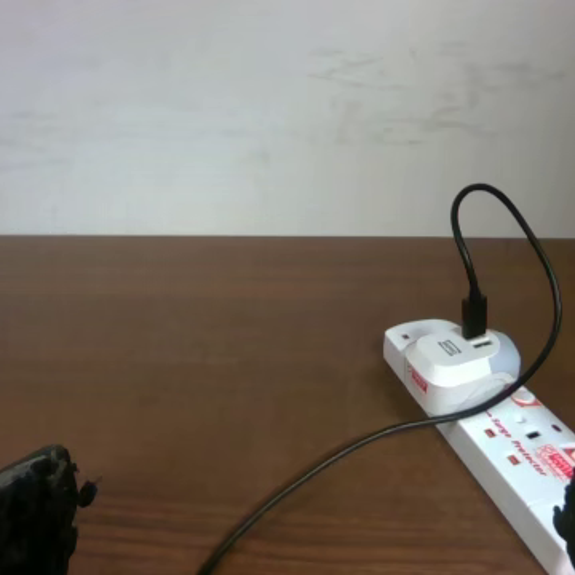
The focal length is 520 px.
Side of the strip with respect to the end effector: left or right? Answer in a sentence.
To grasp the strip, the jaws have to slide right.
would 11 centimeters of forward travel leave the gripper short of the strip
yes
